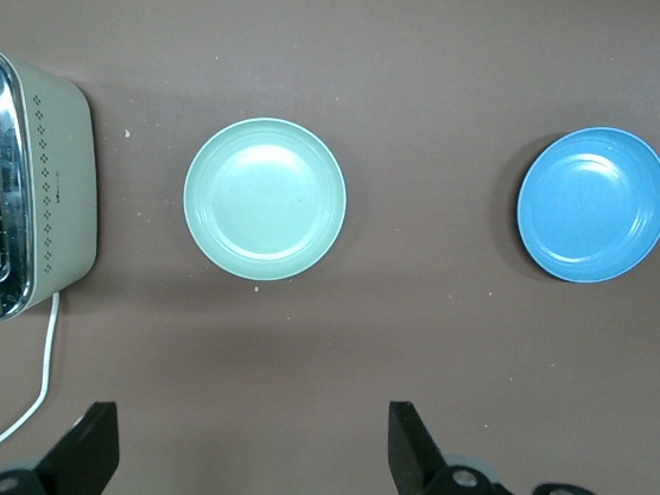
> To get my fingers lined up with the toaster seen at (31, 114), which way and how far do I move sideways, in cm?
21.8 centimetres left.
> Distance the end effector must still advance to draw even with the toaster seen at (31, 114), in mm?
Still 260 millimetres.
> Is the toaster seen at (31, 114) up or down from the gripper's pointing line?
Move up.
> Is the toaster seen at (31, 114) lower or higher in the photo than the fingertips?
In the photo, the toaster seen at (31, 114) appears higher than the fingertips.
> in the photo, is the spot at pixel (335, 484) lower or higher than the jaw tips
In the photo, the spot at pixel (335, 484) appears lower than the jaw tips.
